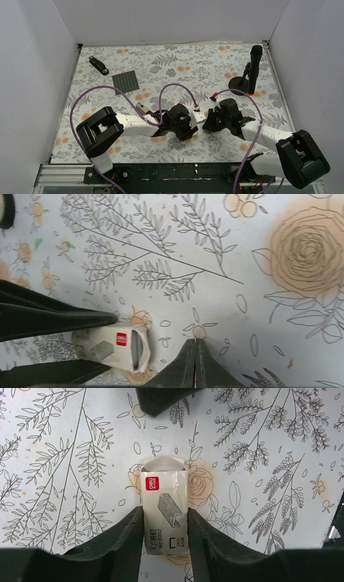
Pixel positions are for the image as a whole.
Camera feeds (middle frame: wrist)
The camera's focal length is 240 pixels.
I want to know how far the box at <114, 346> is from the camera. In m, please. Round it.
The camera is 0.16 m from the box at <114, 346>.

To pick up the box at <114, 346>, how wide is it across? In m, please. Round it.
0.03 m, roughly.

